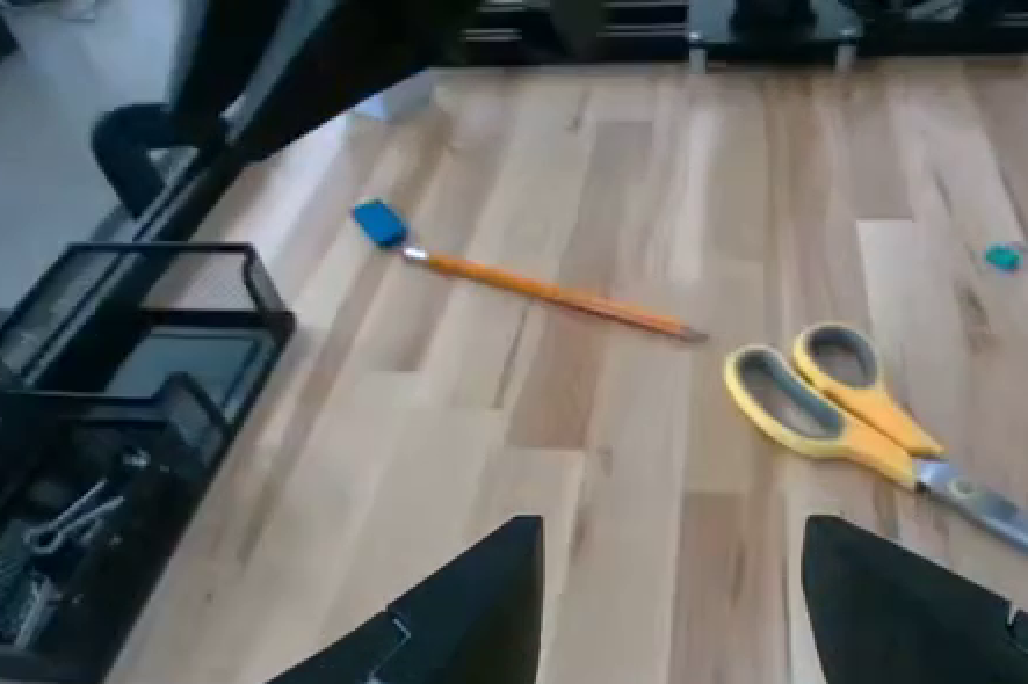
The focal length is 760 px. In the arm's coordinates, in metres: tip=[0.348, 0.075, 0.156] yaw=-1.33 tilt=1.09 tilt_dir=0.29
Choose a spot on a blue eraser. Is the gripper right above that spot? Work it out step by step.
Blue eraser: at (381, 226)
Spot straight below the gripper: below the picture
Error right in the picture: about -0.168 m
Error up in the picture: about 0.327 m
Picture right, in the arm's axes = (cos(yaw), sin(yaw)) = (cos(-1.33), sin(-1.33)) = (0.238, -0.971)
Picture up, in the arm's axes = (-sin(yaw), cos(yaw)) = (0.971, 0.238)
Move = error right * picture right + error up * picture up = -0.168 * (0.238, -0.971) + 0.327 * (0.971, 0.238) = (0.278, 0.241) m
New position = tip + move = (0.348, 0.075) + (0.278, 0.241) = (0.626, 0.316) m
Distance to move = sqrt(0.278^2 + 0.241^2) = 0.368 m
Lined up (within 0.02 m)? 0.368 >= 0.02, so no
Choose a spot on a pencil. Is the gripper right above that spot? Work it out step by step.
Pencil: at (548, 293)
Spot straight below the gripper: below the picture
Error right in the picture: about -0.064 m
Error up in the picture: about 0.261 m
Picture right, in the arm's axes = (cos(yaw), sin(yaw)) = (cos(-1.33), sin(-1.33)) = (0.238, -0.971)
Picture up, in the arm's axes = (-sin(yaw), cos(yaw)) = (0.971, 0.238)
Move = error right * picture right + error up * picture up = -0.064 * (0.238, -0.971) + 0.261 * (0.971, 0.238) = (0.238, 0.124) m
New position = tip + move = (0.348, 0.075) + (0.238, 0.124) = (0.586, 0.199) m
Distance to move = sqrt(0.238^2 + 0.124^2) = 0.268 m
Lined up (within 0.02 m)? 0.268 >= 0.02, so no
